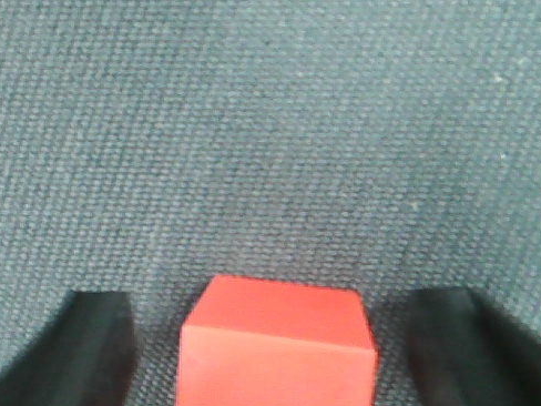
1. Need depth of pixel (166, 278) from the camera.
12.4 centimetres.
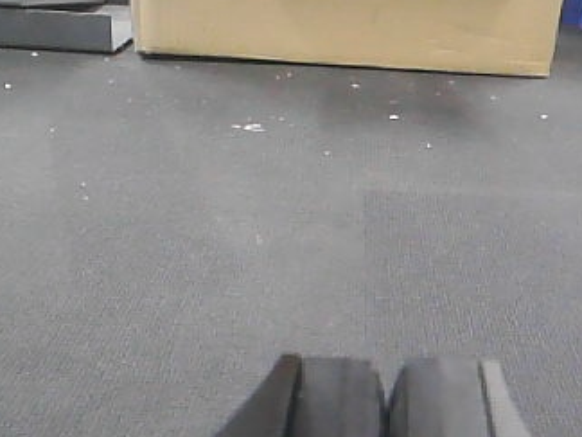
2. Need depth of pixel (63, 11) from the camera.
91.8 centimetres.
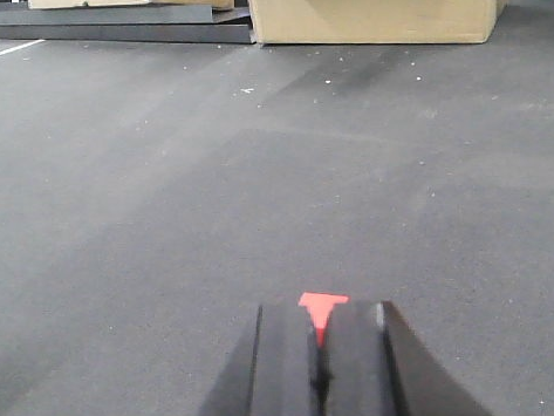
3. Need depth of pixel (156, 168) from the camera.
75.8 centimetres.
